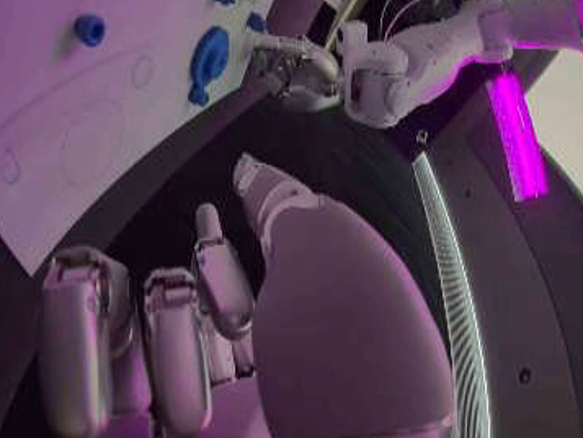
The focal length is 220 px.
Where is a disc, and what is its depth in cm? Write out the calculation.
Position in the image: (206, 58)
Edge pixels: (198, 103), (219, 27)
Size in the image = sqrt((219 - 198)^2 + (103 - 27)^2) = 79 px
Real size ≈ 7.6 cm
Depth = focal length * real size / size in the image = 220 * 7.6 / 79 = 21.2 cm
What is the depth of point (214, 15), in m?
0.18
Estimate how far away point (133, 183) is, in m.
0.23
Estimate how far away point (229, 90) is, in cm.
34.7
